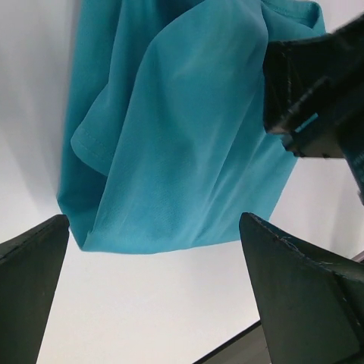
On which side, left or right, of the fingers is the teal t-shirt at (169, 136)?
With the gripper as reference, the teal t-shirt at (169, 136) sits to the right.
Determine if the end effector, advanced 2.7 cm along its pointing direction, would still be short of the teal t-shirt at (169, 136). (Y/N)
Y
